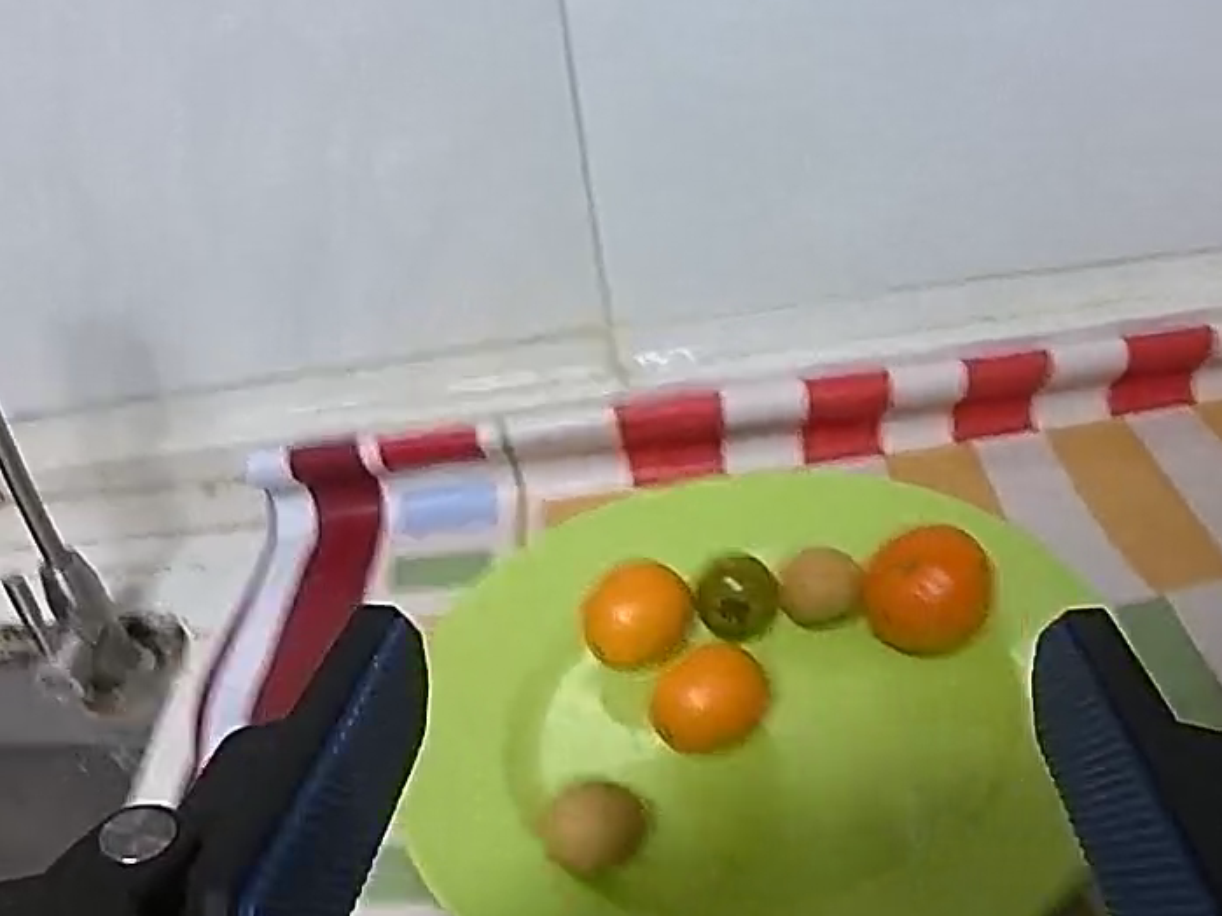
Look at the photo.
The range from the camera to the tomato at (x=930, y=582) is 31.9 centimetres.
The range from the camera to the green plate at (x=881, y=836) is 27.2 centimetres.
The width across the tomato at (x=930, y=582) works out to 4.1 centimetres.
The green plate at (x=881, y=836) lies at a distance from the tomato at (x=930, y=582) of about 8.1 centimetres.
